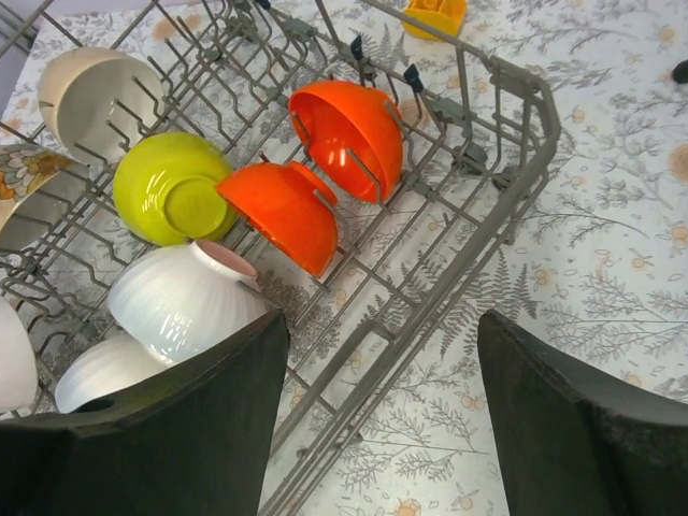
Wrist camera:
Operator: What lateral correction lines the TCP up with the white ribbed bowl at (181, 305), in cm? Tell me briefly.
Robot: Roughly 13.5 cm left for the white ribbed bowl at (181, 305).
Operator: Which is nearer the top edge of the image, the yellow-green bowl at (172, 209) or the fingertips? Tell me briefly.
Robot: The yellow-green bowl at (172, 209) is closer to the top edge than the fingertips.
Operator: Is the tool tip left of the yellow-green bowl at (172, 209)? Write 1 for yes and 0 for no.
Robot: 0
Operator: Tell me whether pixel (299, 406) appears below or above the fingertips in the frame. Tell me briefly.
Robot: Pixel (299, 406) appears below the fingertips in the frame.
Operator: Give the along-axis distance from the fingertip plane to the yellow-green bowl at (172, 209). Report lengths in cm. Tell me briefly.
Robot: Looks like 21.0 cm.
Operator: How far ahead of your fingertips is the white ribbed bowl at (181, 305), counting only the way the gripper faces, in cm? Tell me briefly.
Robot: About 9.5 cm.
